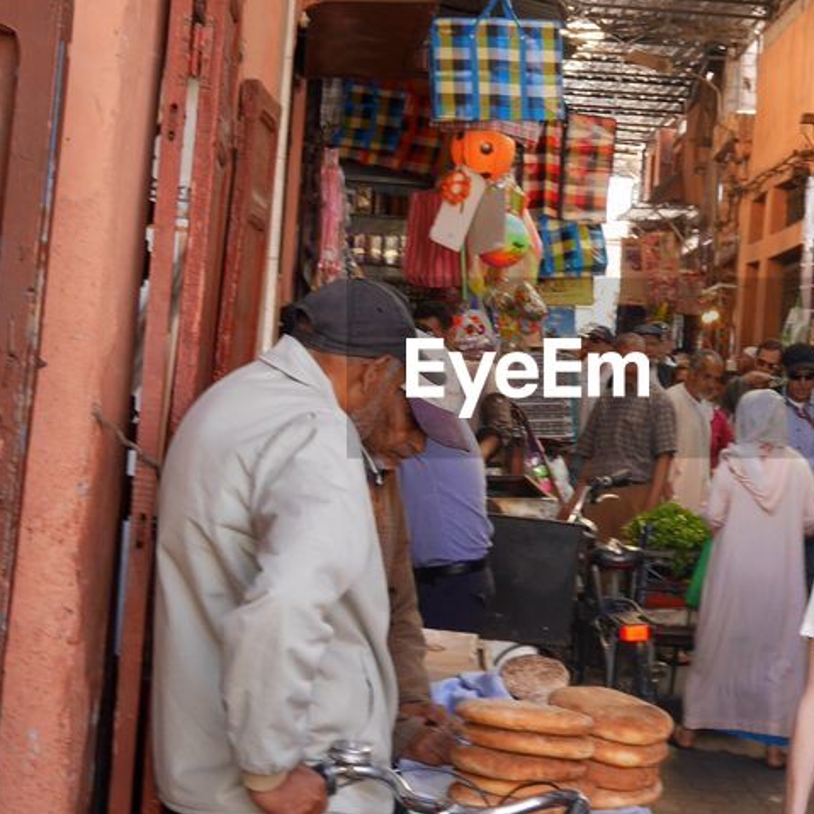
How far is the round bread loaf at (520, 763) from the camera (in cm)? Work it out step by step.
Edges: (452, 757), (583, 776)
Real span ≈ 29.7 cm
Span in pixels = √((583 − 452)² + (776 − 757)²) = 132 px
Focal length ≈ 1820 px
Distance from the camera = focal length × real span ÷ span in pixels = 1820 × 29.7 ÷ 132 = 409.5 cm
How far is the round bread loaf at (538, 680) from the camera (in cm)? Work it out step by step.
Edges: (498, 670), (569, 679)
Real span ≈ 20.2 cm
Span in pixels = √((569 − 498)² + (679 − 670)²) = 72 px
Distance from the camera = focal length × real span ÷ span in pixels = 1820 × 20.2 ÷ 72 = 510.6 cm
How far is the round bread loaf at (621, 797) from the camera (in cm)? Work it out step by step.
Edges: (584, 796), (662, 791)
Real span ≈ 18.1 cm
Span in pixels = √((662 − 584)² + (796 − 791)²) = 78 px
Distance from the camera = focal length × real span ÷ span in pixels = 1820 × 18.1 ÷ 78 = 422.3 cm
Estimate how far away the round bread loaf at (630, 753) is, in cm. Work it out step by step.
Edges: (592, 752), (668, 755)
Real span ≈ 17.4 cm
Span in pixels = √((668 − 592)² + (755 − 752)²) = 76 px
Distance from the camera = focal length × real span ÷ span in pixels = 1820 × 17.4 ÷ 76 = 416.7 cm
